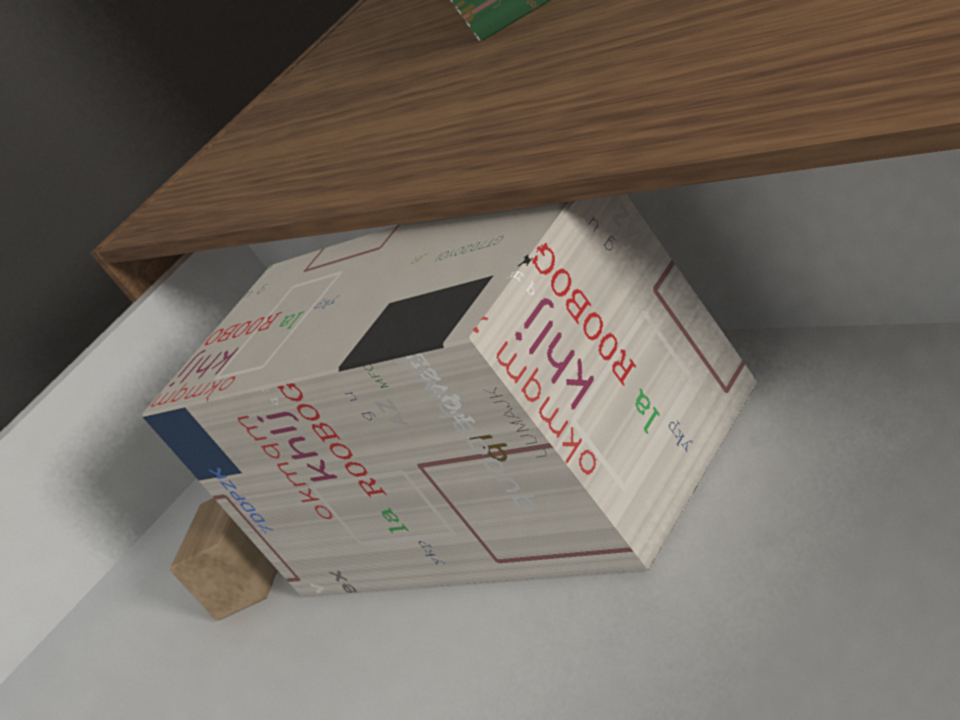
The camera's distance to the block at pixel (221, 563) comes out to 19.7 inches.
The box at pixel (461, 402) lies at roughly 15.2 inches from the camera.
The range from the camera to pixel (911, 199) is 14.9 inches.
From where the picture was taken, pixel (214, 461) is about 18.2 inches away.
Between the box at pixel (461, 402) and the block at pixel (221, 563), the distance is 5.6 inches.
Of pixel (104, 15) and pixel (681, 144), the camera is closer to pixel (681, 144).
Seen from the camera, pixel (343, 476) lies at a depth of 17.1 inches.
